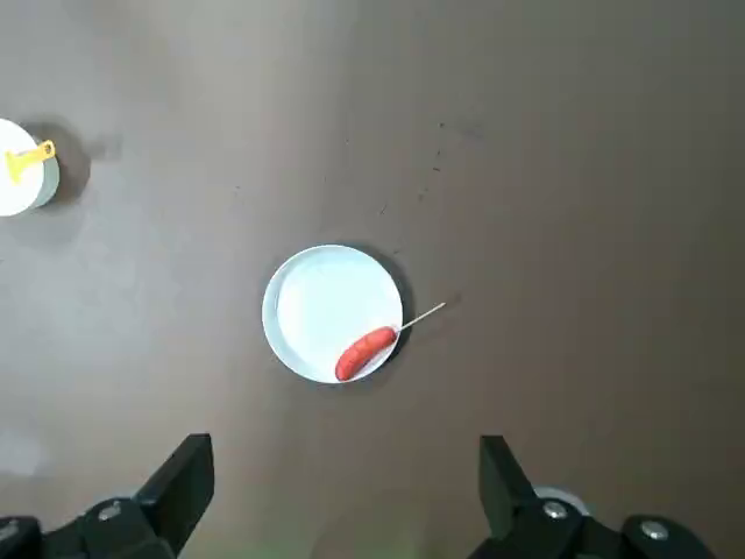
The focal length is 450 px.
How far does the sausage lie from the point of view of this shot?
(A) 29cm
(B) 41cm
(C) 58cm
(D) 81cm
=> C
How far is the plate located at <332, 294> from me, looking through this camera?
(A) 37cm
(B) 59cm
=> B
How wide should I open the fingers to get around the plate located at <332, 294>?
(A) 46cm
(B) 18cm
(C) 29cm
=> B
